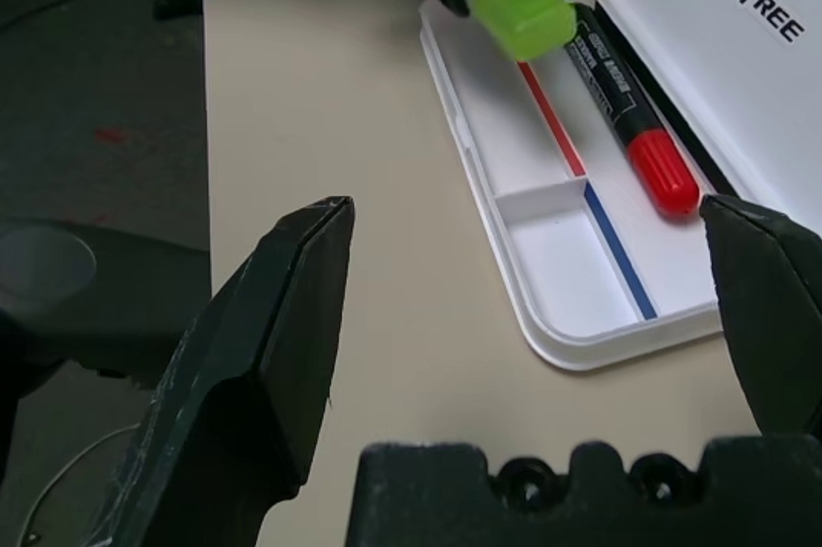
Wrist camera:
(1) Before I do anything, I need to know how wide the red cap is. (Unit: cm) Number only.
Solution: 1.7
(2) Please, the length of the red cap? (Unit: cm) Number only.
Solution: 3.5
